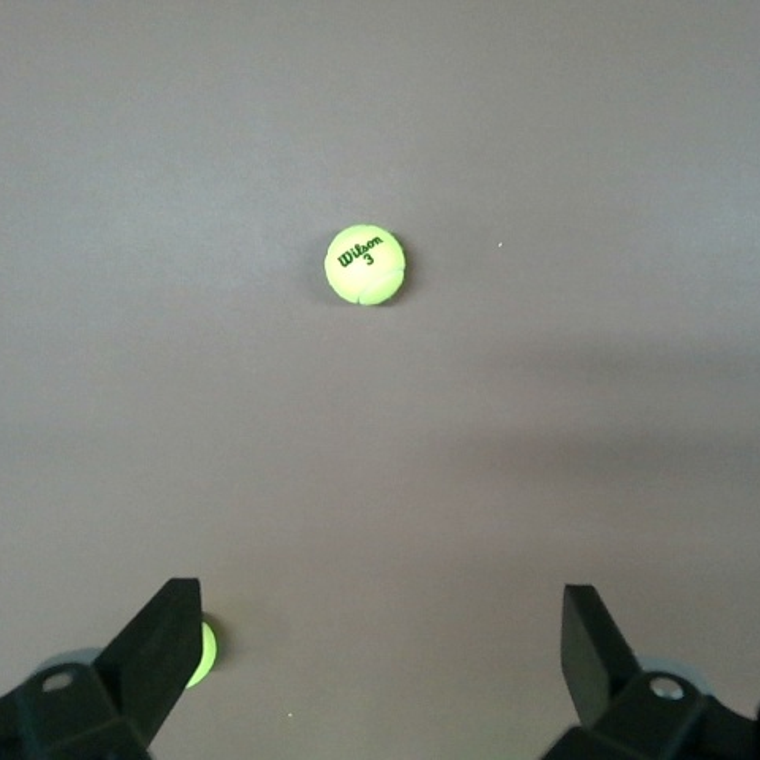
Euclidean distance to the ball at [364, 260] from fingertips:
38.5 cm
